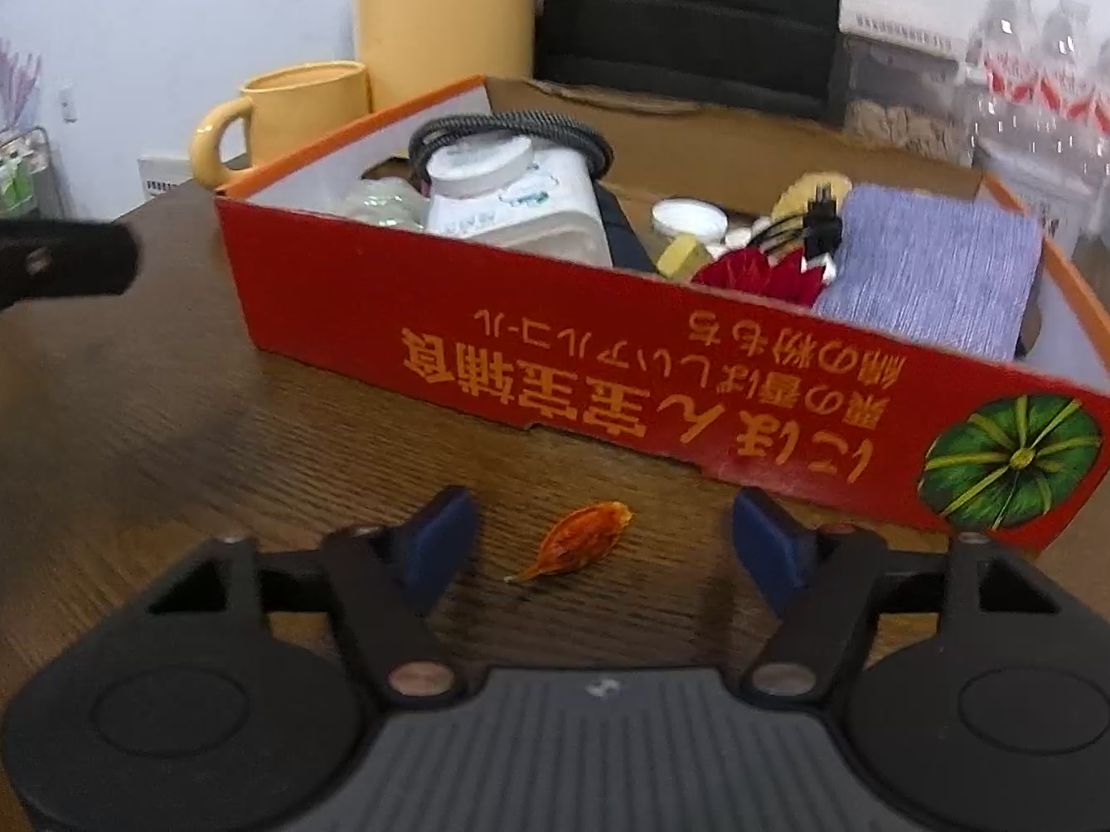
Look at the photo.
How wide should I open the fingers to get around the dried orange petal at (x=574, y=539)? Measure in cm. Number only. 1.5
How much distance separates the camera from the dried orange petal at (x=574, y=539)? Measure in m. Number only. 0.162
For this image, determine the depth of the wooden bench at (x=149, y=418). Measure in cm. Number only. 19.6
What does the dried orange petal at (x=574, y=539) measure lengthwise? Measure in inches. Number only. 1.6
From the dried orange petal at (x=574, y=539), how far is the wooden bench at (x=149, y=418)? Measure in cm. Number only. 17.8
